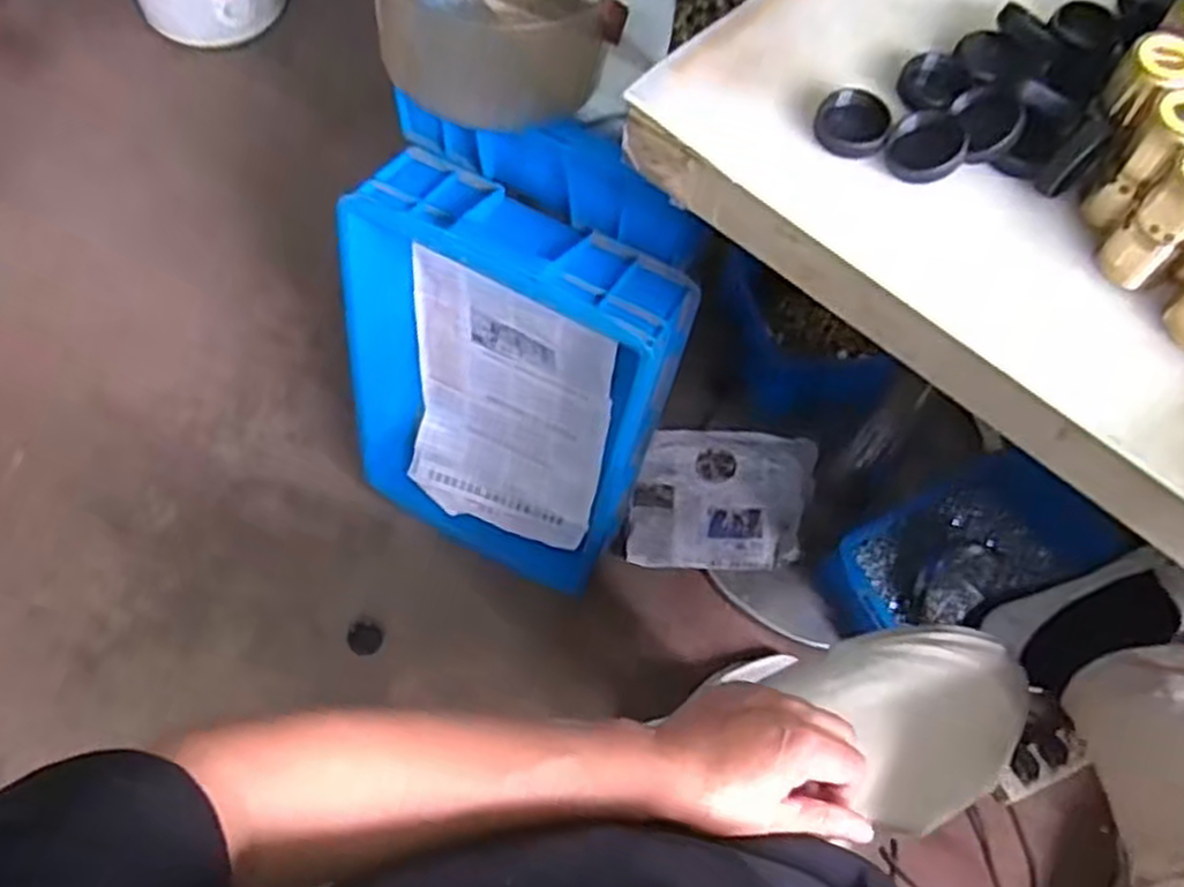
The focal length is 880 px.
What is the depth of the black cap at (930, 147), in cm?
53.0
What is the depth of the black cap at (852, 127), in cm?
54.4
